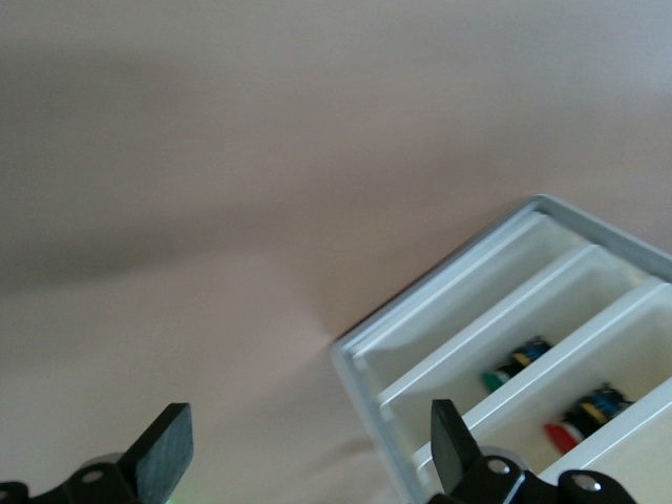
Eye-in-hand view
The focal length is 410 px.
Is the gripper going to be short of the drawer @ (x=536, y=422) even after moving 0.1 metres in the direction it points? (yes/no)
Yes.
Sideways distance, fingertips to the drawer @ (x=536, y=422)? A rough figure will do.
Right: 0.19 metres.
Should the arm shift up or down, in the image from its camera, to be aimed at the drawer @ (x=536, y=422)?
Down.
